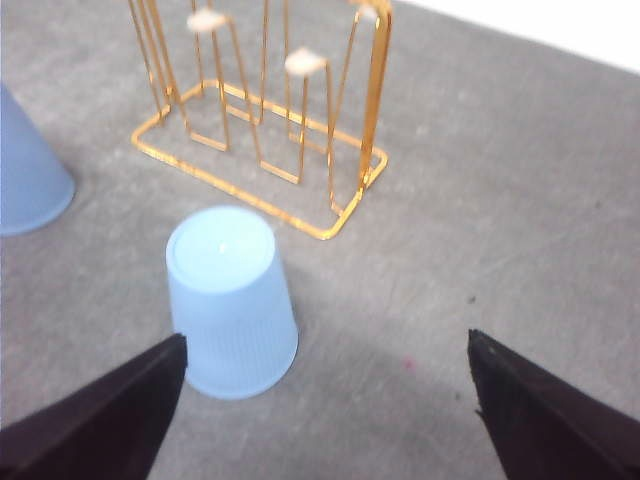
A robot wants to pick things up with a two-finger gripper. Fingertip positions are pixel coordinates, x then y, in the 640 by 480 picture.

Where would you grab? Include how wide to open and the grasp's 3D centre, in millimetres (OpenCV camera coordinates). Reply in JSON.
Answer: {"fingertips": [[151, 305], [299, 279]], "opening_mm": 83, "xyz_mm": [-57, 30, 256]}

